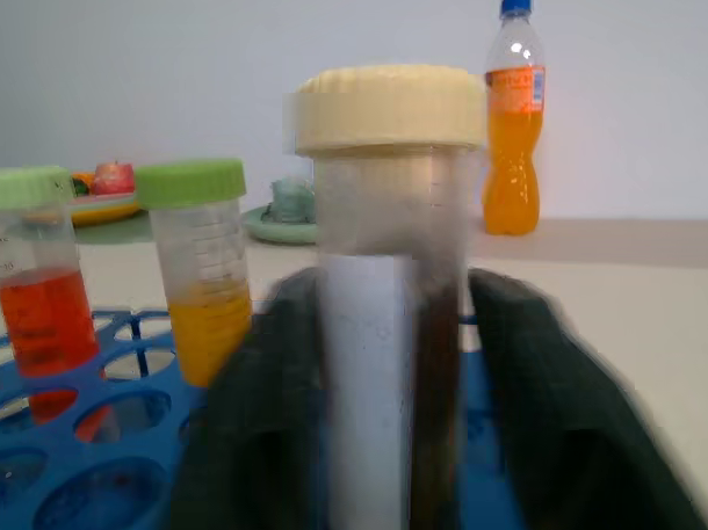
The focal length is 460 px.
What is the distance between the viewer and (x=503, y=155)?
0.476m

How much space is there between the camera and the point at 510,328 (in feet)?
0.239

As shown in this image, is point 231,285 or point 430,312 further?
point 231,285

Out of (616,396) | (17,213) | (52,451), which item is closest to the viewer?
(616,396)

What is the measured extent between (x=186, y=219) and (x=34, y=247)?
64mm

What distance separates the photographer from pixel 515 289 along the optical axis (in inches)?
3.39

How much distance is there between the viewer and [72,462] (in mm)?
120

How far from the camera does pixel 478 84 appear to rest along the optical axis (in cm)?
7.5

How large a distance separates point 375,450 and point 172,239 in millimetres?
92

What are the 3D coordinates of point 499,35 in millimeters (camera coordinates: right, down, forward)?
(147, -232, 458)

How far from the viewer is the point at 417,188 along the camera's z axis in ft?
0.244

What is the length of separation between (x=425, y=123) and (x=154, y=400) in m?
0.133

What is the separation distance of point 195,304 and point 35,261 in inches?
2.48

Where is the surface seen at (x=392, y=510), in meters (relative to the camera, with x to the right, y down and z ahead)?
(0.007, 0.045, 0.084)

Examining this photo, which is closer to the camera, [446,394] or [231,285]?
[446,394]

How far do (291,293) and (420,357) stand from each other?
0.085 ft

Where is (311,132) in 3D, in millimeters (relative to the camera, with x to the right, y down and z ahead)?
(-7, -22, 75)

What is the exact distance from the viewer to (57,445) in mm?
126

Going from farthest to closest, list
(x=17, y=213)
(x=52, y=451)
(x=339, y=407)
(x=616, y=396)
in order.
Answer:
1. (x=17, y=213)
2. (x=52, y=451)
3. (x=339, y=407)
4. (x=616, y=396)

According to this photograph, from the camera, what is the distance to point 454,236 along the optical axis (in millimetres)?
82

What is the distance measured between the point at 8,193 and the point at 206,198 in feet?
0.229

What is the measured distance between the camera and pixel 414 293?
0.078 metres
